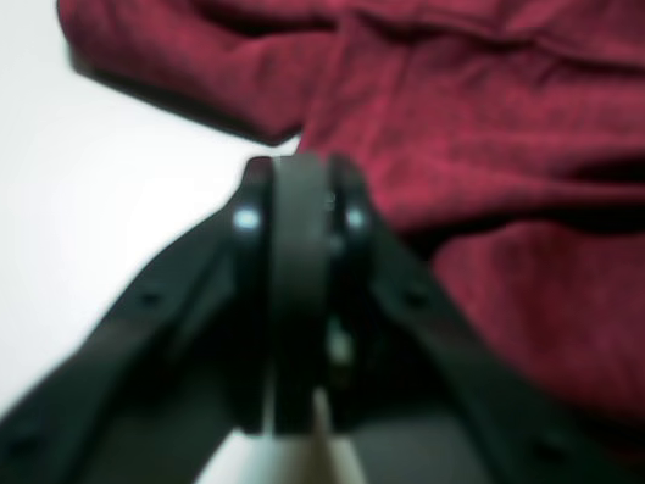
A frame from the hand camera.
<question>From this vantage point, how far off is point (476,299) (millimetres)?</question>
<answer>126 mm</answer>
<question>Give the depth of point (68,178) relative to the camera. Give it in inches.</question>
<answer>6.4 in</answer>
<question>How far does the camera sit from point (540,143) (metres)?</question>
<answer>0.153 m</answer>
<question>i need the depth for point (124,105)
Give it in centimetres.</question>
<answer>17.5 cm</answer>
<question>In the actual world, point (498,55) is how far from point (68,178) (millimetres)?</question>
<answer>115 mm</answer>
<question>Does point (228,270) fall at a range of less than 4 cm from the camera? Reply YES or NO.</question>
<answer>NO</answer>
